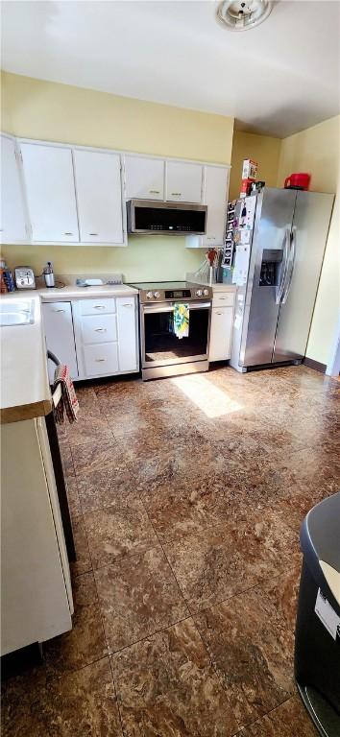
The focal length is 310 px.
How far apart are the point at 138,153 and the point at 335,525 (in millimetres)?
3320

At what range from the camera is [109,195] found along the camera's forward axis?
2.85 m

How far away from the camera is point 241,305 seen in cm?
326

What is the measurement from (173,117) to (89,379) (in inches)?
105

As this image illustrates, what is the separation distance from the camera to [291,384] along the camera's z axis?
10.3ft

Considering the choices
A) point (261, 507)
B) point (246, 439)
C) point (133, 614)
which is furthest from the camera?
point (246, 439)

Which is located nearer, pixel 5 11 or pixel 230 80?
pixel 5 11

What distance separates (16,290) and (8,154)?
107cm

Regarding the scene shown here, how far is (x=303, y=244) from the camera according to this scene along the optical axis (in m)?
3.15

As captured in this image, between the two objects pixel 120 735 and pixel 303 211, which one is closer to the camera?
pixel 120 735

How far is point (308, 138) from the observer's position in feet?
11.1

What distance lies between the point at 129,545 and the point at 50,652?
0.46 metres

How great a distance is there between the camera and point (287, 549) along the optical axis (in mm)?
1399

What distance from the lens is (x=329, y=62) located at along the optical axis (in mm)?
2199

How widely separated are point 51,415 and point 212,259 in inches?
113

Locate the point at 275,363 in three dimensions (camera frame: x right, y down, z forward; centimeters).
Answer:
(122, -6, 356)

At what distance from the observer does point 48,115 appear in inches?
101

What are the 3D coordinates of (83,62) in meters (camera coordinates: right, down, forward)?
(-0.64, -2.24, 2.25)

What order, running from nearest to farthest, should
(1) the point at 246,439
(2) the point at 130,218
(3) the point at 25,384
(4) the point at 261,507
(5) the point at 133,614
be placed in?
1. (3) the point at 25,384
2. (5) the point at 133,614
3. (4) the point at 261,507
4. (1) the point at 246,439
5. (2) the point at 130,218

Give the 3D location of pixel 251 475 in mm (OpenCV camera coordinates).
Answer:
(492, 649, 1864)

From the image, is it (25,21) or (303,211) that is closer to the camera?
(25,21)

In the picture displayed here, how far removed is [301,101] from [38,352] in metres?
3.31

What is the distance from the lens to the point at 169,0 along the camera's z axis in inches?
64.1
